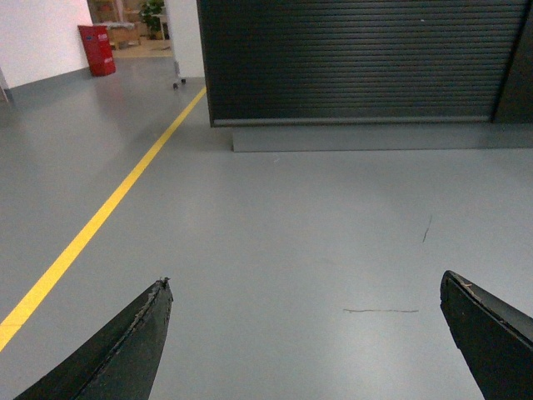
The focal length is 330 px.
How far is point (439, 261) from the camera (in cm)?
98.9
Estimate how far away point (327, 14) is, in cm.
139.1
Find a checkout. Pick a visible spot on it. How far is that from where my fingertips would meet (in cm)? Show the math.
Where the fingertips would meet: at (303, 281), depth ≈ 10.0 cm
Checkout: at (358, 62), depth ≈ 148.6 cm
Ahead = object depth − fingertip depth = 148.6 − 10.0 = 138.6 cm
Right of the fingertips ≈ 36.7 cm
Down from the fingertips ≈ -66.7 cm
Total distance = √(ahead² + right² + down²) = √(138.6² + 36.7² + (-66.7)²) = 158.1 cm
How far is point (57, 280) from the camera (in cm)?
94.5
